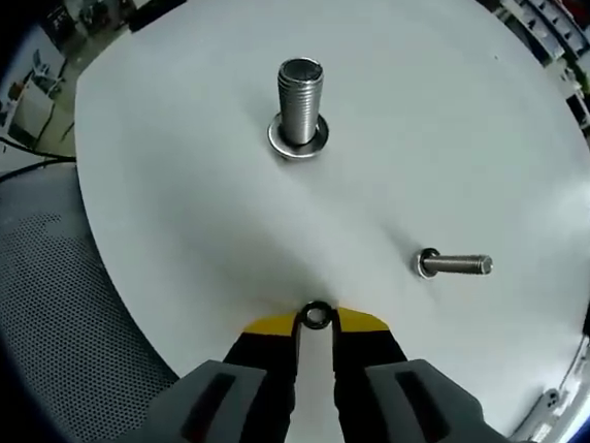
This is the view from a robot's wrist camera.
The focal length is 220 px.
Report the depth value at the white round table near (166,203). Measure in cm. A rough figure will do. 14cm
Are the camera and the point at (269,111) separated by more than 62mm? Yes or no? yes
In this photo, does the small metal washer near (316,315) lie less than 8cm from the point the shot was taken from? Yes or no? no
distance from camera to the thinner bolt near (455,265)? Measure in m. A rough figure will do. 0.09m
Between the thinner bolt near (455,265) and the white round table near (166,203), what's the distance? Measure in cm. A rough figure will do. 18cm
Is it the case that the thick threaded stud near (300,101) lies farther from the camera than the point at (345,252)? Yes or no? no
